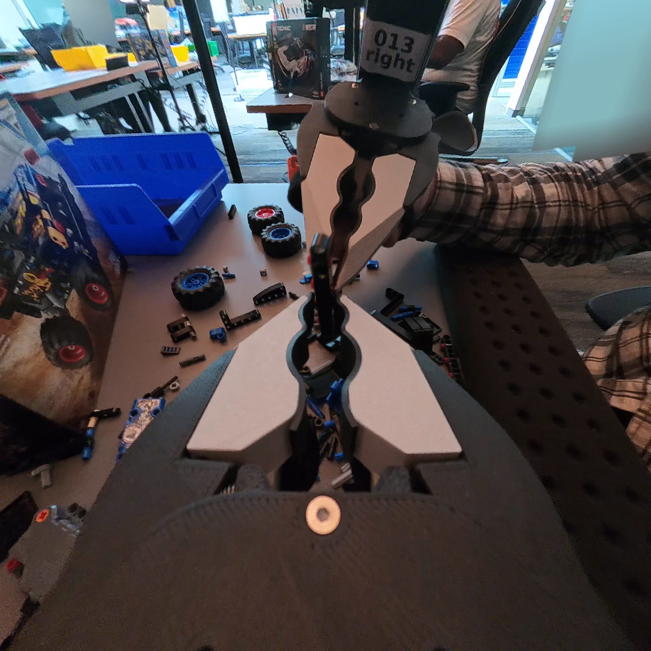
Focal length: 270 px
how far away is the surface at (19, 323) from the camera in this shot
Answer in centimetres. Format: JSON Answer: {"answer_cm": 19.1}
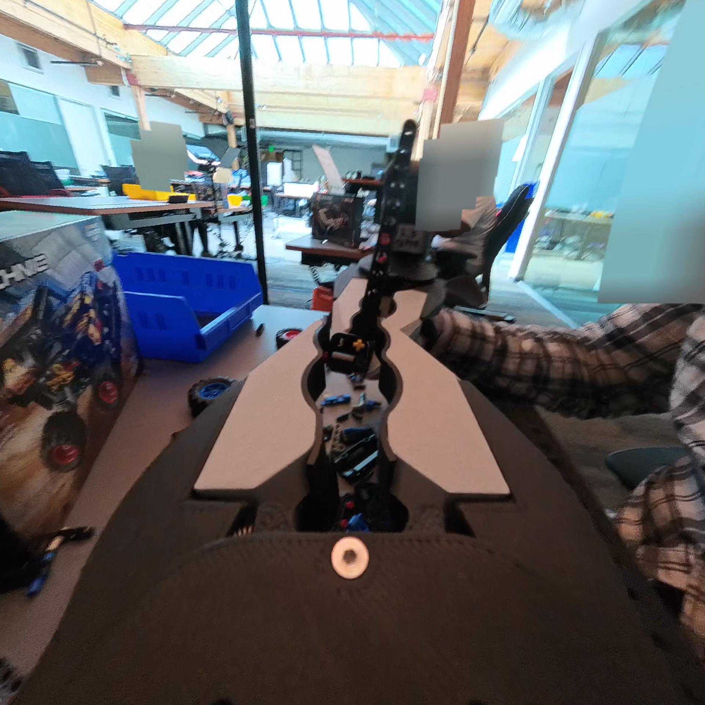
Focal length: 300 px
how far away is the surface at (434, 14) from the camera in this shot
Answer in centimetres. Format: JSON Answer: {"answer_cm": 390.4}
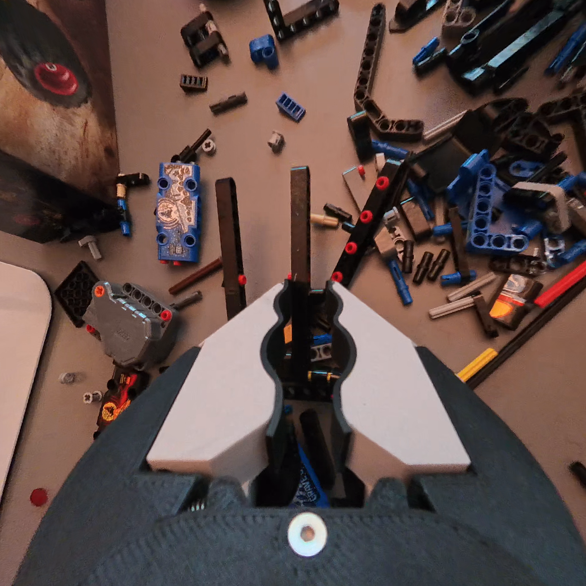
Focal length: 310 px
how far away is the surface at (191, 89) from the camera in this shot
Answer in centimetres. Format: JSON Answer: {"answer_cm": 21.6}
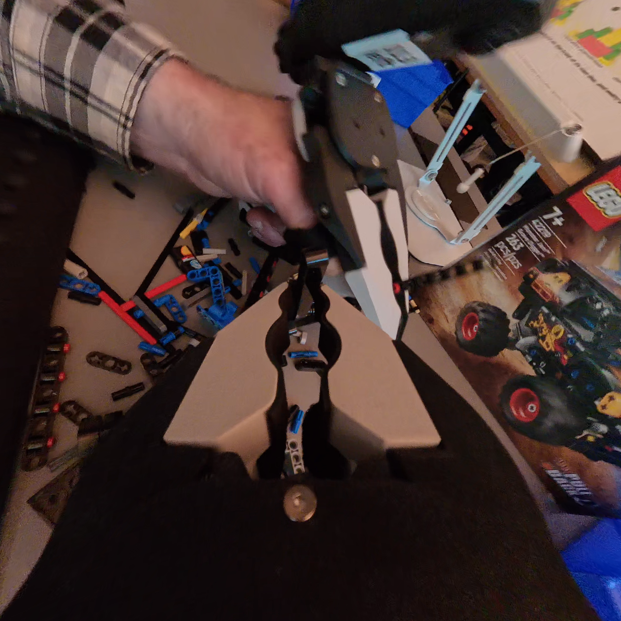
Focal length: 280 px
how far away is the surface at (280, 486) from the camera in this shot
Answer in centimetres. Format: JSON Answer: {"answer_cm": 5.2}
